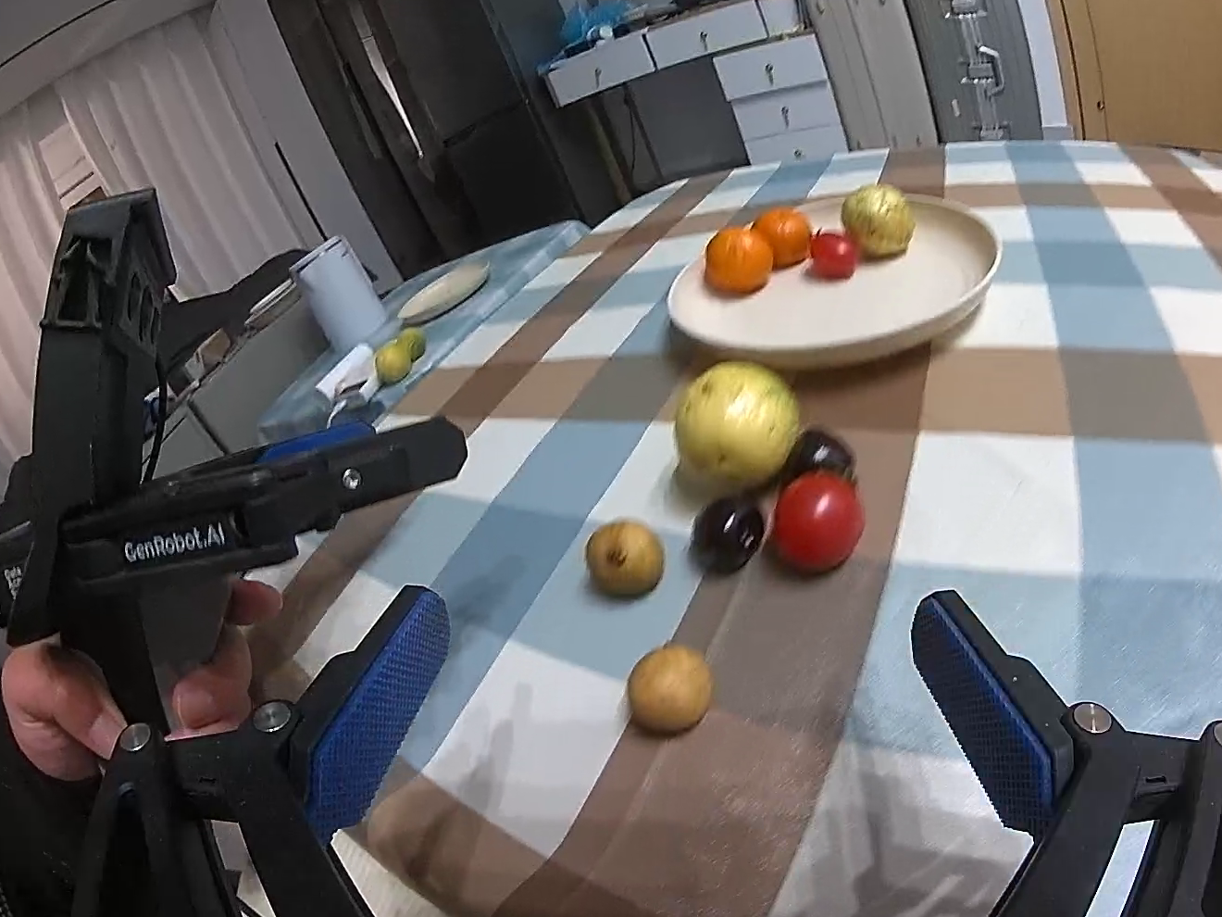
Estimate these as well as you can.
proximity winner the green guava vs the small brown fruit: The small brown fruit.
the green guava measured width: 4.7cm.
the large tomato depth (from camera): 17.3cm.
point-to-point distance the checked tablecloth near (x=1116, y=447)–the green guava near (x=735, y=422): 15.3cm.
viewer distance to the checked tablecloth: 17.4cm.
